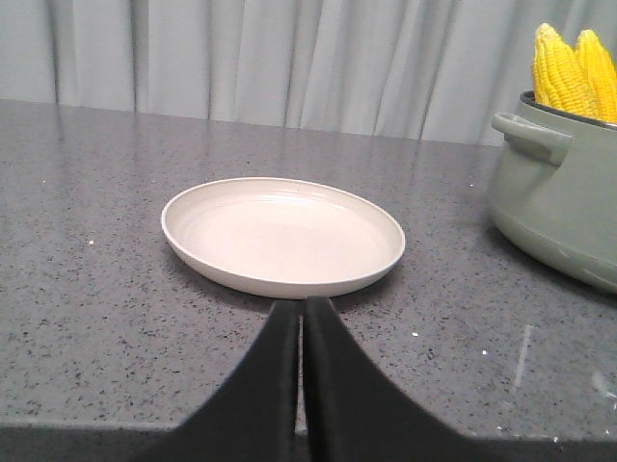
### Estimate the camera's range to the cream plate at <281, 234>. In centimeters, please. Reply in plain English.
It's roughly 41.3 cm from the lens.

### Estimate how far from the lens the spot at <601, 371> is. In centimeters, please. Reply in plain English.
Its depth is about 30.4 cm.

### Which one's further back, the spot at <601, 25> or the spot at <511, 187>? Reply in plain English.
The spot at <601, 25>, I'd say.

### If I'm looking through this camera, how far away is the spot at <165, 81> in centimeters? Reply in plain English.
Somewhere near 77.9 cm.

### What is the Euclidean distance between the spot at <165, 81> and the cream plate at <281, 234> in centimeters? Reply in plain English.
Roughly 47.8 cm.

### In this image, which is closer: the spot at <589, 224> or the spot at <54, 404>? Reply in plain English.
The spot at <54, 404> is closer to the camera.

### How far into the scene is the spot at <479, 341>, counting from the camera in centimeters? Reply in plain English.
Looks like 31.9 cm.

